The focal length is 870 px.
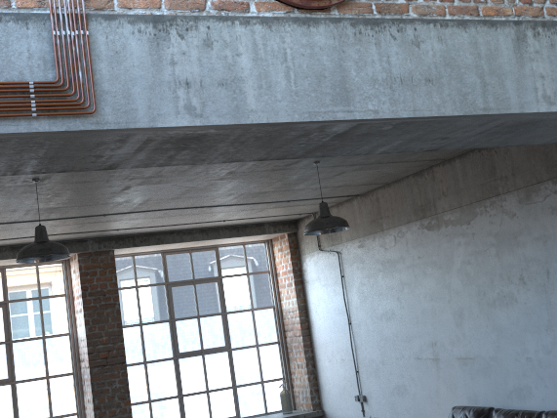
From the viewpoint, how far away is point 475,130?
625 centimetres

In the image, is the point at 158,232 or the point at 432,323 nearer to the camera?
the point at 432,323

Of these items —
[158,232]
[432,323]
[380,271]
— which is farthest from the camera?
[158,232]

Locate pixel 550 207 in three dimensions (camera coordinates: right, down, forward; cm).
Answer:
(275, -2, 878)

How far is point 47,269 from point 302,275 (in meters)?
4.06

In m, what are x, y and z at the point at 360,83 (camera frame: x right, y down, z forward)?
(0.51, -0.78, 5.40)

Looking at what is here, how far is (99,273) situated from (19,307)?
1369 mm

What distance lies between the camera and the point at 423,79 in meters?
5.59

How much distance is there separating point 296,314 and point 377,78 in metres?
9.11

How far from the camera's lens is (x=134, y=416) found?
44.4 feet

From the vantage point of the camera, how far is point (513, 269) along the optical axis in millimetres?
9384

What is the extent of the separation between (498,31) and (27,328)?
946 cm

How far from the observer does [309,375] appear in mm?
13967

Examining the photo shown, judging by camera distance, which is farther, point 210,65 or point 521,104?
point 521,104

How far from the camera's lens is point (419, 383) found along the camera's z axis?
36.9ft

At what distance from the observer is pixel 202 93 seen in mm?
4959

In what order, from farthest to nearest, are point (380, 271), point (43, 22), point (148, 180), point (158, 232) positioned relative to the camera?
1. point (158, 232)
2. point (380, 271)
3. point (148, 180)
4. point (43, 22)

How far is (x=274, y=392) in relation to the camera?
1451 centimetres

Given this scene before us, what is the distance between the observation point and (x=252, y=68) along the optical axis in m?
5.11

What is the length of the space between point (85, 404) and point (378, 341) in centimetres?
455

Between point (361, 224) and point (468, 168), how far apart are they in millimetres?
2655

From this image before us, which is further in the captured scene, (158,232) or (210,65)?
(158,232)

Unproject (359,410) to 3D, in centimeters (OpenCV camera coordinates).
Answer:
(119, 295, 1280)
